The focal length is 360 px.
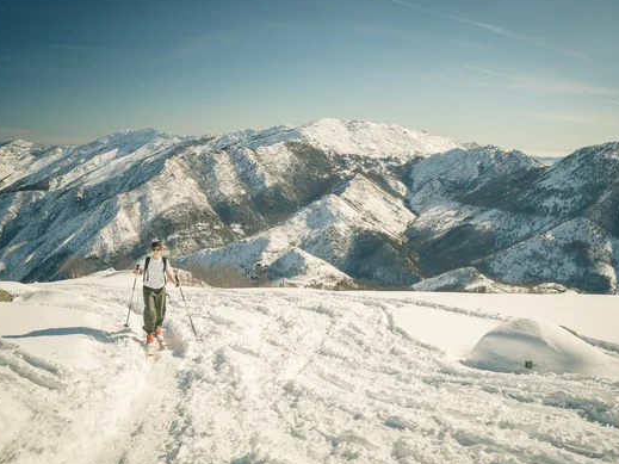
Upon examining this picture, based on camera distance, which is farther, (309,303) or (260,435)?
(309,303)

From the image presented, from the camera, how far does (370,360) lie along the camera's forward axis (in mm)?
9397

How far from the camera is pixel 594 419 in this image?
247 inches

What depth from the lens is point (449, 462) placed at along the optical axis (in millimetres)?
5250

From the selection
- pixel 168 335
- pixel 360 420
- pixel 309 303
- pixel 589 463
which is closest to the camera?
pixel 589 463

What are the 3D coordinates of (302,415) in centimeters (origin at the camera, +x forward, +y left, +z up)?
(656, 14, -337)

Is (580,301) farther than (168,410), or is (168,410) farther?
(580,301)

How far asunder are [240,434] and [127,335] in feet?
18.8

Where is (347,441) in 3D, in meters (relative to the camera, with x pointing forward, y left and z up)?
(5.76, -0.60, -3.37)

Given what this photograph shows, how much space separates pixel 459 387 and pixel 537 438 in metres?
2.12

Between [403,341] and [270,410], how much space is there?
17.9 feet

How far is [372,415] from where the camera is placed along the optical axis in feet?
21.4

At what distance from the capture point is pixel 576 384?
750 centimetres

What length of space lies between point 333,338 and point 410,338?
2.38 meters

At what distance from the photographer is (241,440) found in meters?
5.74

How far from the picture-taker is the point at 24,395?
6168 mm

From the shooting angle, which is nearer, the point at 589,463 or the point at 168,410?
the point at 589,463

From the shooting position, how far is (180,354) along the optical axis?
933 centimetres

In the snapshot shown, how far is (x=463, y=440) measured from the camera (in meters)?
5.75

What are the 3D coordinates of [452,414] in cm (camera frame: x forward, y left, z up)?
(663, -261, -335)

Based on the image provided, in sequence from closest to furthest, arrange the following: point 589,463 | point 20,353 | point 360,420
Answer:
point 589,463 → point 360,420 → point 20,353

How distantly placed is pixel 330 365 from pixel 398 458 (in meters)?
3.75

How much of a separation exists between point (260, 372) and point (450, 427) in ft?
13.6
